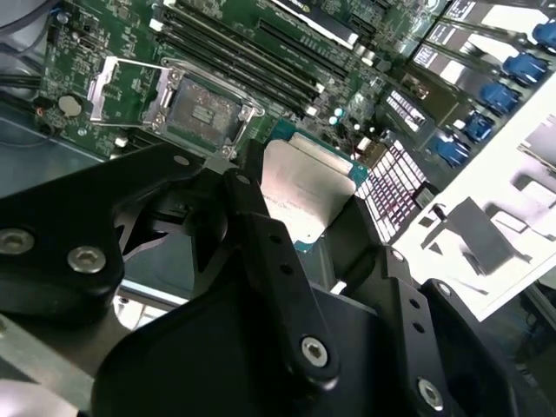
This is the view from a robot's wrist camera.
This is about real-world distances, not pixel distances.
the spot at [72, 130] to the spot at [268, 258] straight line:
34 centimeters
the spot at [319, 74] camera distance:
31 centimeters
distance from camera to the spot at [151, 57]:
30 centimeters
